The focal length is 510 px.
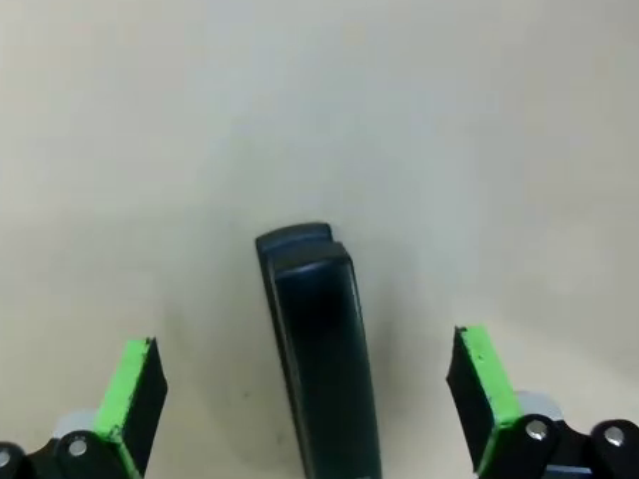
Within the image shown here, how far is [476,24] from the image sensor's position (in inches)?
9.10

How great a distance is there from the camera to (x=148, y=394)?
0.12 m

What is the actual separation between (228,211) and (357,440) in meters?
0.11

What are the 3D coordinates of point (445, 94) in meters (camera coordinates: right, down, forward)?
(0.060, -0.067, 0.230)

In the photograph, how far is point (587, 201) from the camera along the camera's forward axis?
0.805 ft

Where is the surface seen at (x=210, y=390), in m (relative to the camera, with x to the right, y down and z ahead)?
(-0.047, 0.067, 0.218)

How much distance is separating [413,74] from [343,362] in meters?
0.13

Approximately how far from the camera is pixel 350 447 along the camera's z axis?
0.19 metres

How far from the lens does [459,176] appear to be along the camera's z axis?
0.23 m

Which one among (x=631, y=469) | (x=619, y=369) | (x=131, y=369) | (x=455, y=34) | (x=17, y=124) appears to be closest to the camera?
(x=631, y=469)

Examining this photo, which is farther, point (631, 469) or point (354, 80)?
point (354, 80)

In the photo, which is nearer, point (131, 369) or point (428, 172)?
point (131, 369)

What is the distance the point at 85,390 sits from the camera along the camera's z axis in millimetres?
209

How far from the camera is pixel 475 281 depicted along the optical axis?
23.6cm

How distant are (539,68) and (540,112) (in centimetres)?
2.3

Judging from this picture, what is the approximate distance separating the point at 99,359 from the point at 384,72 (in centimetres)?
18.2

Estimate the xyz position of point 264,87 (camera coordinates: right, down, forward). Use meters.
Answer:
(-0.024, -0.066, 0.216)

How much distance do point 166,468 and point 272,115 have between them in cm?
16.9

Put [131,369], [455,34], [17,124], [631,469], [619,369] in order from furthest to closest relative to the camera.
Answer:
[619,369]
[455,34]
[17,124]
[131,369]
[631,469]

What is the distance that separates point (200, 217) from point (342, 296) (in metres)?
0.07

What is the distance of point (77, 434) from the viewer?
0.09 metres

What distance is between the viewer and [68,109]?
20.2 centimetres
